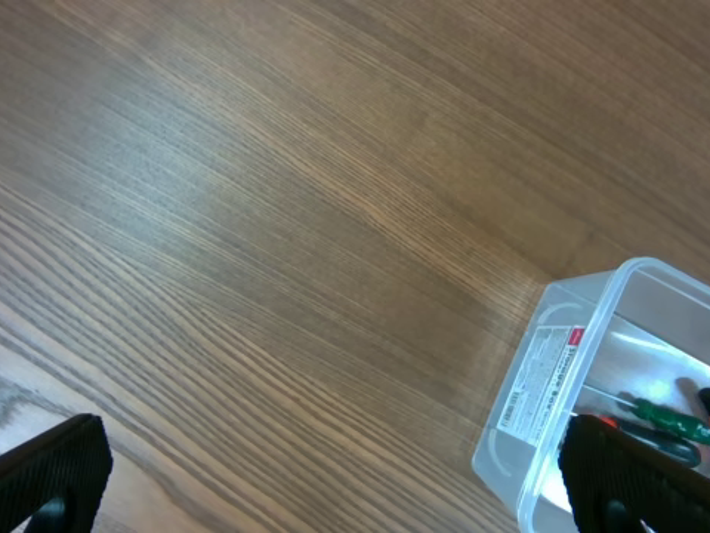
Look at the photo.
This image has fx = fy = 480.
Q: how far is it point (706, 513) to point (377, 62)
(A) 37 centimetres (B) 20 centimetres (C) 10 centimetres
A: (A) 37 centimetres
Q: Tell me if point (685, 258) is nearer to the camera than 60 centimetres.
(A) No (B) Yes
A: (B) Yes
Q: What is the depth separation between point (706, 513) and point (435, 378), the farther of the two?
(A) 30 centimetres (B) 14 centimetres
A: (A) 30 centimetres
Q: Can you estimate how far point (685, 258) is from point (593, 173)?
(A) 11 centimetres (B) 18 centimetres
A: (A) 11 centimetres
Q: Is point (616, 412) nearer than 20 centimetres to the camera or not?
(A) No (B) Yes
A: (A) No
